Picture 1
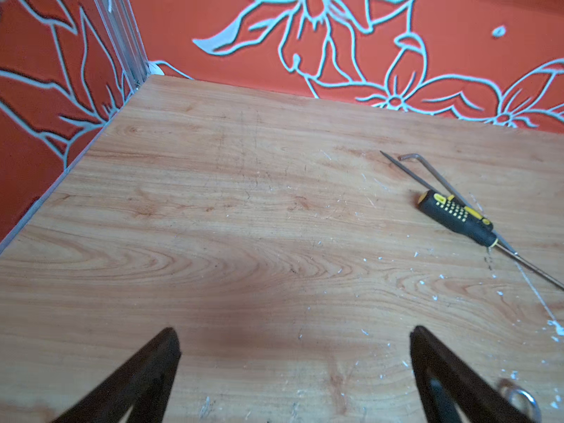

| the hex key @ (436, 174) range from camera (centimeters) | 34.9 |
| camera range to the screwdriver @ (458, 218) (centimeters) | 27.8 |
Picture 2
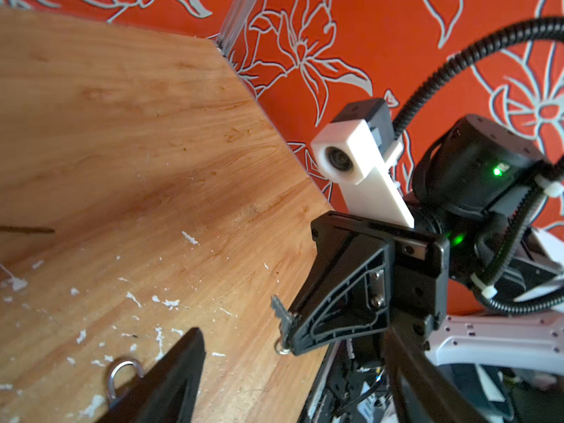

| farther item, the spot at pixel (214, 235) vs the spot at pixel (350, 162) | spot at pixel (214, 235) |
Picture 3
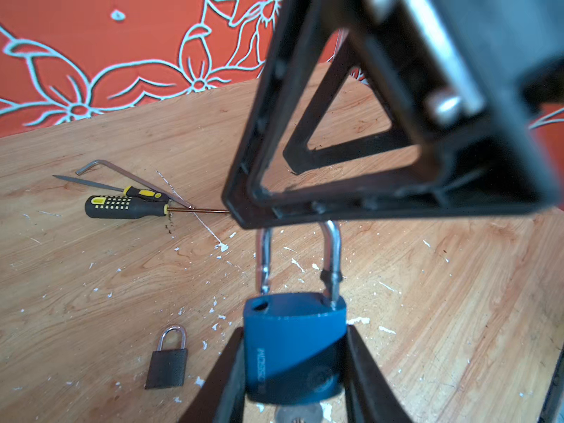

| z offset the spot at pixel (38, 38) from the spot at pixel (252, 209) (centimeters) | 29.6 |
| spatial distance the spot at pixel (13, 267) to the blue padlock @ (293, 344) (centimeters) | 37.0 |
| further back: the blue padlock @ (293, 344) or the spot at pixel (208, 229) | spot at pixel (208, 229) |
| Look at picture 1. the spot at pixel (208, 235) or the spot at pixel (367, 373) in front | spot at pixel (367, 373) |
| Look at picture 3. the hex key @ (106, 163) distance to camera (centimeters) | 38.8 |
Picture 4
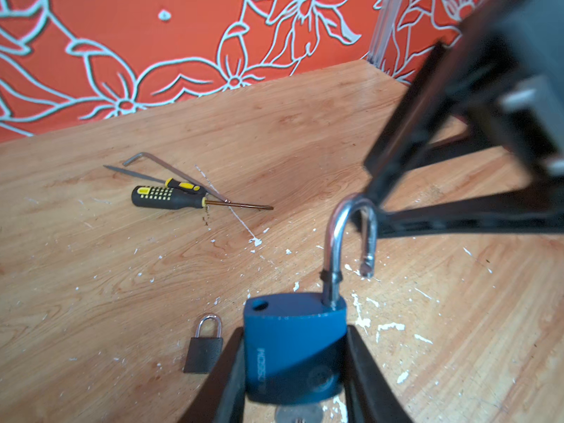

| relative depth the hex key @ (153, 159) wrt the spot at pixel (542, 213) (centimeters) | 33.5 |
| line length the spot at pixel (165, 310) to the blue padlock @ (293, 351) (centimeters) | 23.9 |
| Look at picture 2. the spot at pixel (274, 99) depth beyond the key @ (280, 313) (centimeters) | 57.3 |
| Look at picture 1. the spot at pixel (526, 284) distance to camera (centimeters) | 26.1 |
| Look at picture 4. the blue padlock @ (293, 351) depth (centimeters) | 8.2 |
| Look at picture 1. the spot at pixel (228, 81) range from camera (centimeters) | 46.9 |
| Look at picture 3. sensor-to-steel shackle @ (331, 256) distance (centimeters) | 8.8 |
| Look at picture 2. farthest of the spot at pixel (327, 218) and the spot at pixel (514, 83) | spot at pixel (514, 83) |
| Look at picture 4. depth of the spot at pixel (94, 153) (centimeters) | 40.6 |
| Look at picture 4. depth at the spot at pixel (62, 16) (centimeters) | 36.8 |
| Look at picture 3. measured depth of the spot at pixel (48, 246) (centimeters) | 30.4 |
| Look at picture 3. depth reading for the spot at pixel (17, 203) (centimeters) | 33.5 |
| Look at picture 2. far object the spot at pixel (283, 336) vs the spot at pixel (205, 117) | spot at pixel (205, 117) |
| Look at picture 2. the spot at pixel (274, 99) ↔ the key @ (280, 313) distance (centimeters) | 68.2 |
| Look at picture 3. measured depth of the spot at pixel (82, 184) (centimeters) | 36.2 |
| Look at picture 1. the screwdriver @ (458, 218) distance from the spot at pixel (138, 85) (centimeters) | 58.3 |
